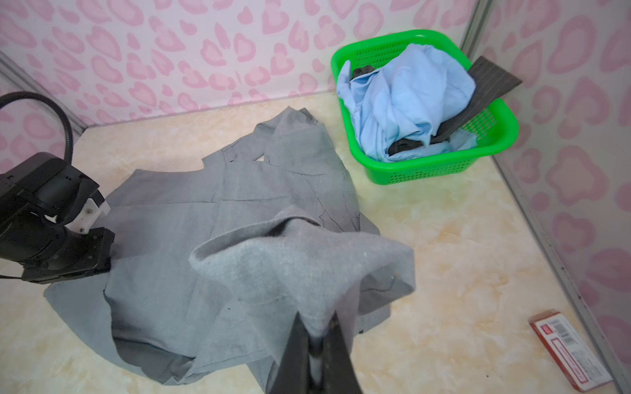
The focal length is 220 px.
Find the difference in distance from the camera, the grey shirt seen at (204, 222) versus the red-and-white box seen at (573, 351).
a. 177 millimeters
b. 319 millimeters
Answer: a
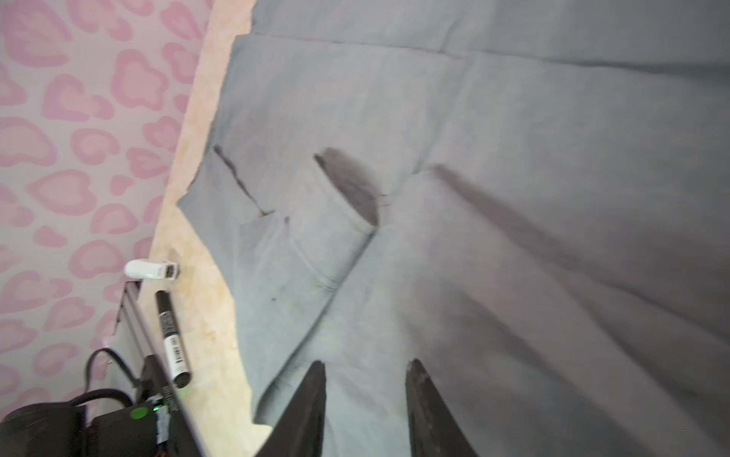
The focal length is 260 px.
Find the difference in distance from the camera, pixel (184, 82) versus the cloth seen at (473, 158).
a. 363 millimeters
b. 185 millimeters
Answer: a
